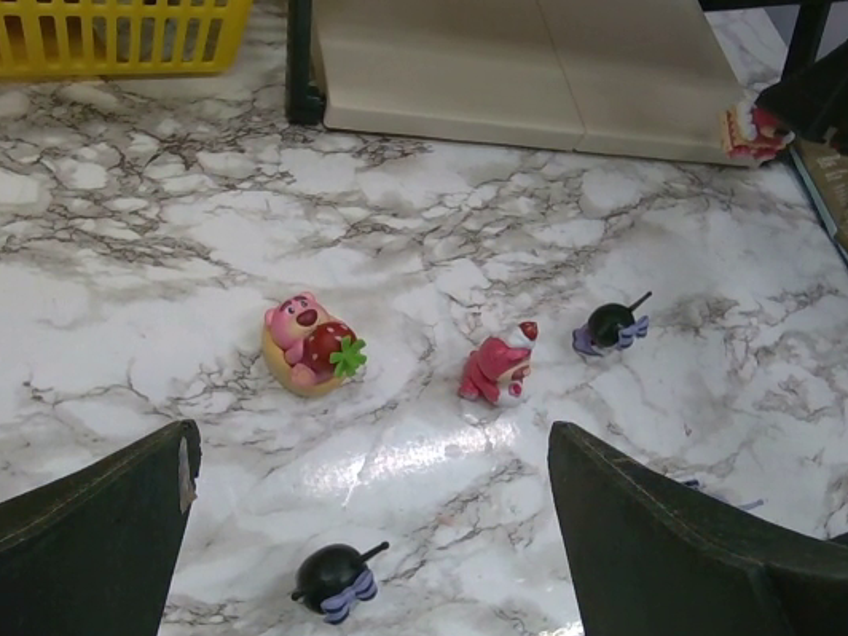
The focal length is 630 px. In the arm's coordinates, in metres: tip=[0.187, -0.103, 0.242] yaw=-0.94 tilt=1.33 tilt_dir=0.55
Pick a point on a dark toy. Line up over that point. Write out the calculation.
Dark toy: at (611, 327)
Where the gripper would land: (257, 559)
Error right in the picture ≈ 0.225 m
Error up in the picture ≈ 0.159 m
Picture right, in the arm's axes = (cos(yaw), sin(yaw)) = (cos(-0.94), sin(-0.94)) = (0.590, -0.808)
Picture up, in the arm's axes = (-sin(yaw), cos(yaw)) = (0.808, 0.590)
Move = error right · picture right + error up · picture up = 0.225 · (0.590, -0.808) + 0.159 · (0.808, 0.590) = (0.261, -0.088) m
Goal = tip + move = (0.187, -0.103) + (0.261, -0.088) = (0.448, -0.191) m
Distance to move = √(0.261² + (-0.088)²) = 0.275 m
Lined up before the move (within 0.02 m)? 0.275 ≥ 0.02, so no
